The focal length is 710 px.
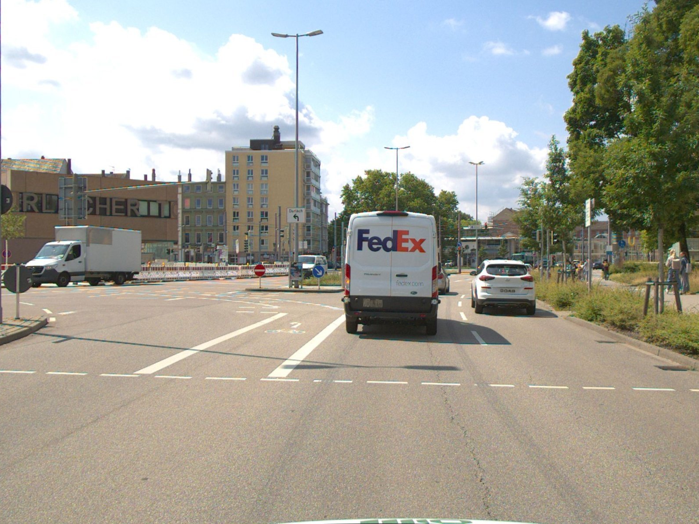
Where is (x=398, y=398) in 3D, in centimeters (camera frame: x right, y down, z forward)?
(56, 148, 802)

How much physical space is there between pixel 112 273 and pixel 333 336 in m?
28.3

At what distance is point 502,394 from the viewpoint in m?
8.41

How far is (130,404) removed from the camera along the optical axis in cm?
763

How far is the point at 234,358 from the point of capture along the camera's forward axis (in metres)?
11.1

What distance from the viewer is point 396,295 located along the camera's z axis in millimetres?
14125

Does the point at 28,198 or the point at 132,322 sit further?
the point at 28,198

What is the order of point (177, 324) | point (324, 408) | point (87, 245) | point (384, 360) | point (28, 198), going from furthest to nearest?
point (28, 198) > point (87, 245) > point (177, 324) > point (384, 360) > point (324, 408)

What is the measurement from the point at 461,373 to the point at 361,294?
454cm

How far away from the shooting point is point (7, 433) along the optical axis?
6.25 meters

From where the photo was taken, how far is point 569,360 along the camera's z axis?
1154 centimetres

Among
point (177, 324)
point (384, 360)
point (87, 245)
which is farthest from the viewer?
point (87, 245)

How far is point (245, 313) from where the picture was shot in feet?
65.7

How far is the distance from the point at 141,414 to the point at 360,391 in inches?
102

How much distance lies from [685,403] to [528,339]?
671cm

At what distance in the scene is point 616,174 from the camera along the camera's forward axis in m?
15.1

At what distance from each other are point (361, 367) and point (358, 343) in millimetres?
3211

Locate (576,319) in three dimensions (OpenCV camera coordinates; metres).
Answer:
(6.33, 1.54, 19.48)

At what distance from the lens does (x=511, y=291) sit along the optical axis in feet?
68.2

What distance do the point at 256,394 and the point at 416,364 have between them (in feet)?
10.5

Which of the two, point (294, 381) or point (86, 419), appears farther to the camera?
point (294, 381)

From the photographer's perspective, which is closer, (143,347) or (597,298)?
(143,347)

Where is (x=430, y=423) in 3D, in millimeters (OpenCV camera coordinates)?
(782, 1495, 6820)
